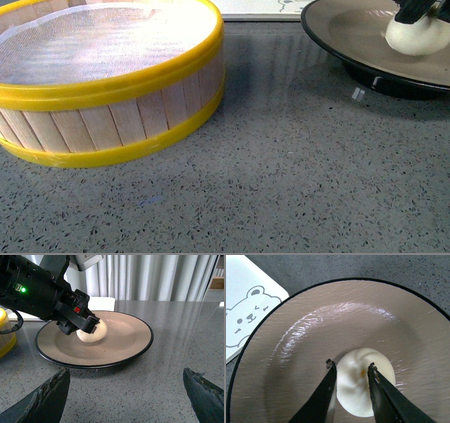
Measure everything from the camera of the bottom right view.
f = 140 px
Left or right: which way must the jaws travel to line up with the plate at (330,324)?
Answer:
left
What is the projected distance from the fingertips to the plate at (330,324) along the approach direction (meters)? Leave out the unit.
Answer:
0.084
